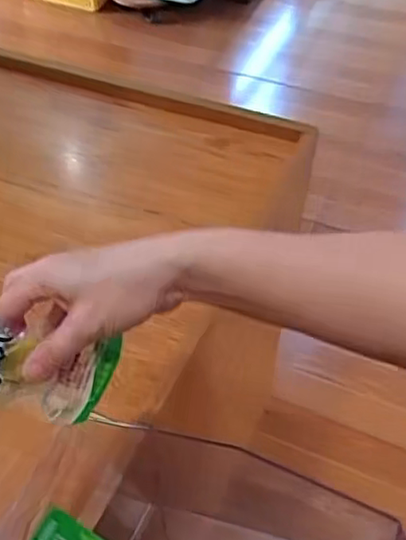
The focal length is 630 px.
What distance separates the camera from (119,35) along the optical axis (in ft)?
8.725

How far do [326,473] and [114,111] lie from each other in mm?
891

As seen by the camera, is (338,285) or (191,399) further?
(191,399)

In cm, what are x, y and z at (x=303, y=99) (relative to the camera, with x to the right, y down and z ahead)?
(33.6, -56.9, 227.6)

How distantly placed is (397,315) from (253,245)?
88 mm

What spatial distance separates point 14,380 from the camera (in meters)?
0.380

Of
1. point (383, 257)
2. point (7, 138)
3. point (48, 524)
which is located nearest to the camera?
point (383, 257)

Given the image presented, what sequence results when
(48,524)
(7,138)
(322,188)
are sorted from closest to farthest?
(48,524), (7,138), (322,188)

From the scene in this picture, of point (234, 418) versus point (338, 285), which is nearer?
point (338, 285)

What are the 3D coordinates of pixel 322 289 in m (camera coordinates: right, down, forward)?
(0.067, 0.012, 0.362)

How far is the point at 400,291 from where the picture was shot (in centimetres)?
35.5

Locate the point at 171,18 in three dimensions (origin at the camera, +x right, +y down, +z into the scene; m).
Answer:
(-0.134, -0.996, 2.682)

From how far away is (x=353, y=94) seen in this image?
7.559ft

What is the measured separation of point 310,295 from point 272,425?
44.40 inches

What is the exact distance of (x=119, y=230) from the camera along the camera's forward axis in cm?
80.2

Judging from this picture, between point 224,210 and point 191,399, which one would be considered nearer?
point 224,210

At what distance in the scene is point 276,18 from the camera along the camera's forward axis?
2.726 m

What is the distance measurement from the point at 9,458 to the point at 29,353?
0.258 m

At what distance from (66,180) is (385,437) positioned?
3.007 feet

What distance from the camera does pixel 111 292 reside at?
354 mm

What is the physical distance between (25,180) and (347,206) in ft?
4.296

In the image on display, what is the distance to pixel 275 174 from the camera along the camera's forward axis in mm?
857

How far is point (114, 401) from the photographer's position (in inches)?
24.39
